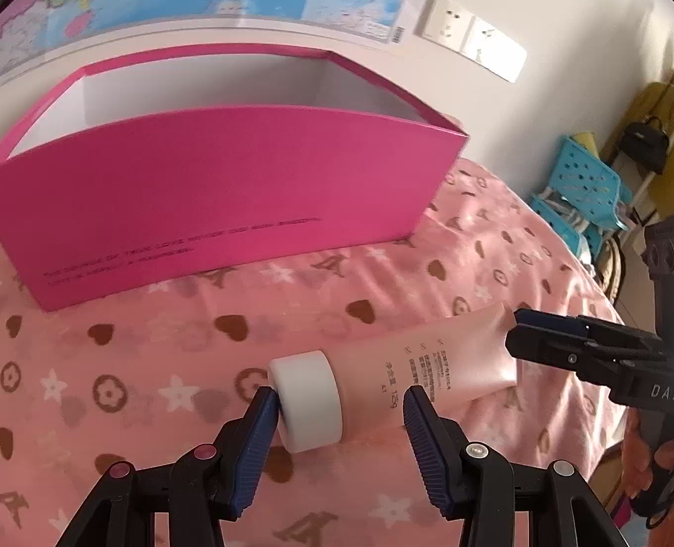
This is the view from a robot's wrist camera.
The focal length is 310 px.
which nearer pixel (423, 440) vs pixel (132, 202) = pixel (423, 440)
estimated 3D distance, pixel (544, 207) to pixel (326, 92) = 73.0 centimeters
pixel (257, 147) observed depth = 13.2 centimeters
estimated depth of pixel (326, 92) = 32.2 centimeters
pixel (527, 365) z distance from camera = 18.9 centimeters
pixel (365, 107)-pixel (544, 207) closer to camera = pixel (365, 107)
